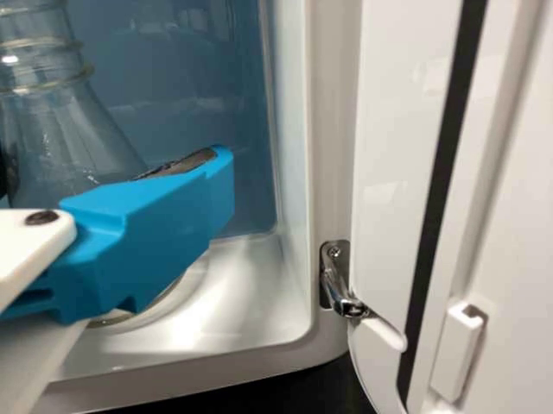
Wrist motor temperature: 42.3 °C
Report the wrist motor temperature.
42.3 °C

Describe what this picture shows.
A blue and white gripper reaches toward a clear glass flask inside a white cabinet with a blue back wall and its door swung aside.

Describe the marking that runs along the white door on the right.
A long black stripe runs up the door at a slight slant.

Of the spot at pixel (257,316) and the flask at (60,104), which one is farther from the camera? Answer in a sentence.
That would be the spot at pixel (257,316).

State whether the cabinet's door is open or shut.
It is open.

